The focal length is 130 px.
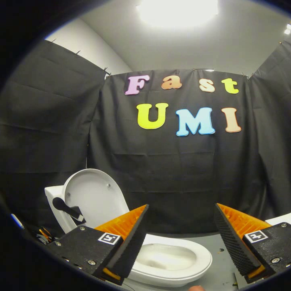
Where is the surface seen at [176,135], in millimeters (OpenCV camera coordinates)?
(282, -106, 1198)

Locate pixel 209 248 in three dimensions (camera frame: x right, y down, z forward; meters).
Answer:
(0.395, 0.901, 0.616)

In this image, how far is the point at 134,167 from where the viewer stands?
119.1 centimetres

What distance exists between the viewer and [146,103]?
1.38m

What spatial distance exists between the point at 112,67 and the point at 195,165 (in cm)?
273.2

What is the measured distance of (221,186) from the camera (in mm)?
984

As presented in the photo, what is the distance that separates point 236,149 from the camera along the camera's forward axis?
3.287 feet

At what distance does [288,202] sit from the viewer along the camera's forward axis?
41.2 centimetres

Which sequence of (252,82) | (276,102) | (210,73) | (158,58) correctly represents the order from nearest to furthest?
(276,102) < (252,82) < (210,73) < (158,58)

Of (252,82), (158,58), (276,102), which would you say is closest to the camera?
(276,102)

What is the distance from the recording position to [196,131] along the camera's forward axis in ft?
3.81

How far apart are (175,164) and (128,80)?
51.88 inches

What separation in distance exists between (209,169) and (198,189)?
232mm

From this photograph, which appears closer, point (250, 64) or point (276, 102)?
point (276, 102)

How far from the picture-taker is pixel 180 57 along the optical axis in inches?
89.66

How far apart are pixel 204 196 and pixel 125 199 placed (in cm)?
72.8

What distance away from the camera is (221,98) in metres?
1.21

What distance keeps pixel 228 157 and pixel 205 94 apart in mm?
834

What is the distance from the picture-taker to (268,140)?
2.489 feet

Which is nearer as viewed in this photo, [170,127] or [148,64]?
[170,127]

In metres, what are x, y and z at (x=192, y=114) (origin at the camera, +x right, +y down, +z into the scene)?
(0.452, -0.365, 1.228)

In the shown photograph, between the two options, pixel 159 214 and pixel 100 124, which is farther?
pixel 100 124

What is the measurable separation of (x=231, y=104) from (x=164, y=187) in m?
1.19
